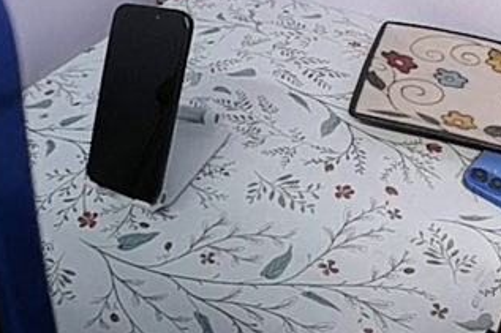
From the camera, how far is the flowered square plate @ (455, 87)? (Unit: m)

0.483m.

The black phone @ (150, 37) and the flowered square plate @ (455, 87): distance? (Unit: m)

0.316m.

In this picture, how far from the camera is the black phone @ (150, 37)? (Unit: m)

0.379m.

